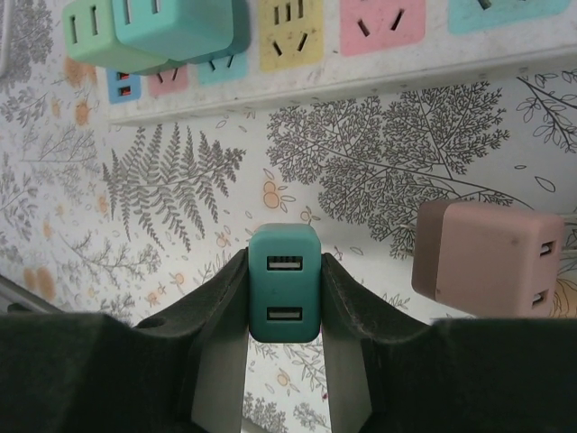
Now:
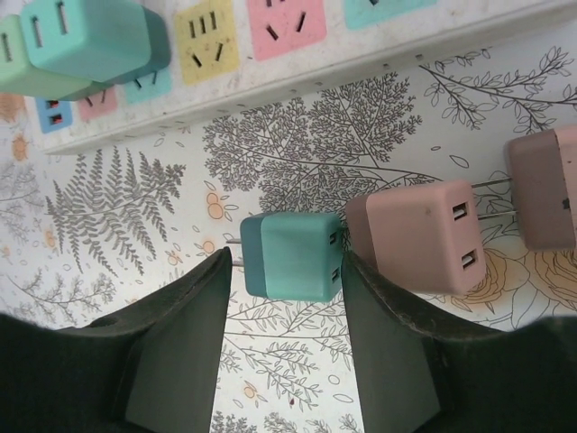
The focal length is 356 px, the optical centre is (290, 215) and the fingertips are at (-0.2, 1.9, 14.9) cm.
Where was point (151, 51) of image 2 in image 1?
[233, 36]
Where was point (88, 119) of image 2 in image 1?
[157, 95]
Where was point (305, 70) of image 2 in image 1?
[394, 72]
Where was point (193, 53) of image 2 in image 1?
[274, 40]
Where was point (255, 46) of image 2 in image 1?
[343, 40]
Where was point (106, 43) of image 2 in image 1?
[192, 25]
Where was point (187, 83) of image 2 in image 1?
[263, 70]
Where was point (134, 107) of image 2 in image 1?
[205, 89]
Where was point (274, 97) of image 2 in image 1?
[351, 94]
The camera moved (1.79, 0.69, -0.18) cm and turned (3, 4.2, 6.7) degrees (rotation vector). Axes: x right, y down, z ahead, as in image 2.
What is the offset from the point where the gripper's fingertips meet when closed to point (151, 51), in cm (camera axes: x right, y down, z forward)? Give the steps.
In image 1: (233, 36)
Lens distortion: small
With the camera's turn undone = (233, 36) rotated by (-3, -4.2, -6.7) degrees = (188, 65)
Shift in x = 188 − 151 = 37 px
Pixels from centre = 188 − 290 = -102 px
Depth = (focal length × move right − pixels from centre × move ahead) / shift = (356 × 1.79 − (-102) × (-0.18)) / 37 = (637.24 − 18.36) / 37 = 618.88 / 37 = 16.7 cm
Right of the camera = (x − centre x) × depth / focal length = (151 − 290) × 16.7 / 356 = -6.5 cm
Down from the camera = (y − centre y) × depth / focal length = (51 − 215) × 16.7 / 356 = -7.7 cm
Offset = (right, down, depth) − fingertips = (-6.5, -7.7, 16.7) − (-0.2, 1.9, 14.9) = (-6.3, -9.6, 1.8) cm
Between the fingers? no
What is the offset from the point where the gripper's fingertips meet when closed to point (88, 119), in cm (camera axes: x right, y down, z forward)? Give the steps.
In image 1: (157, 95)
Lens distortion: small
With the camera's turn undone = (157, 95) rotated by (-3, -4.2, -6.7) degrees = (116, 130)
Shift in x = 116 − 88 = 28 px
Pixels from centre = 116 − 290 = -174 px
Depth = (focal length × move right − pixels from centre × move ahead) / shift = (356 × 1.79 − (-174) × (-0.18)) / 28 = (637.24 − 31.32) / 28 = 605.92 / 28 = 21.6 cm
Right of the camera ≈ -12.4 cm
Down from the camera ≈ -5.9 cm
Offset = (right, down, depth) − fingertips = (-12.4, -5.9, 21.6) − (-0.2, 1.9, 14.9) = (-12.2, -7.8, 6.7) cm
Between the fingers? no
